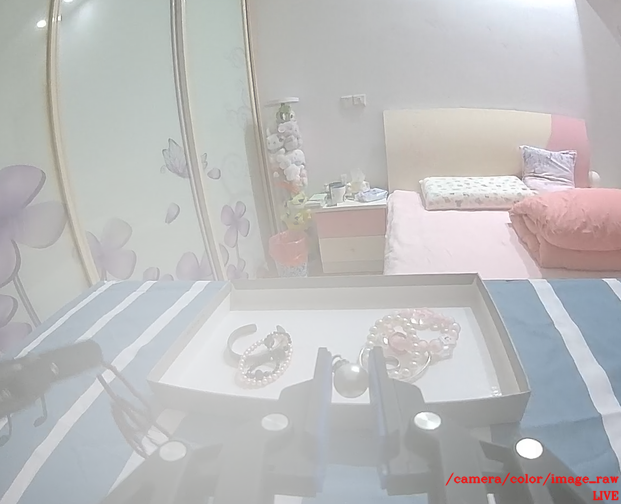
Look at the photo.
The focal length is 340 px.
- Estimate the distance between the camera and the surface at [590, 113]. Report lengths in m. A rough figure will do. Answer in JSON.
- {"result_m": 1.5}
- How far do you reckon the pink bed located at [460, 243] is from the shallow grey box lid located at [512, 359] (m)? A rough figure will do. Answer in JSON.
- {"result_m": 1.1}
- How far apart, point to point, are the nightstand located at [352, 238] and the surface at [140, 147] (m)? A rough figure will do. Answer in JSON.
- {"result_m": 1.3}
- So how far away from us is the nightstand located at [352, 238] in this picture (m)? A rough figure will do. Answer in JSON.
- {"result_m": 2.0}
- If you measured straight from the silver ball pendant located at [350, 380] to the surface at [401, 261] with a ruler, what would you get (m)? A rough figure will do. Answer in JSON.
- {"result_m": 1.1}
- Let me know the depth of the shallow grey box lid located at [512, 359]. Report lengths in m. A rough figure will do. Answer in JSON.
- {"result_m": 0.2}
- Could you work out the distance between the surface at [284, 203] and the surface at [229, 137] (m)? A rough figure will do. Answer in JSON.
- {"result_m": 0.6}
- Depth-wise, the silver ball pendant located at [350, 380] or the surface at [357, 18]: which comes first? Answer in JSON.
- {"result": "silver ball pendant located at [350, 380]"}
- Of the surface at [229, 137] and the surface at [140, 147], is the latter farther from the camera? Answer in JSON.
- {"result": false}
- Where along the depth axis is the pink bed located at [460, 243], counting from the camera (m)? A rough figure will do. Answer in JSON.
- {"result_m": 1.2}
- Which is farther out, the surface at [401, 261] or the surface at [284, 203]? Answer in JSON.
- {"result": "surface at [284, 203]"}
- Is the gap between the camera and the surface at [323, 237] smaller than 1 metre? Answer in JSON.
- {"result": false}
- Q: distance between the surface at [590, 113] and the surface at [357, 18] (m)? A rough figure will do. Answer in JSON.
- {"result_m": 1.7}
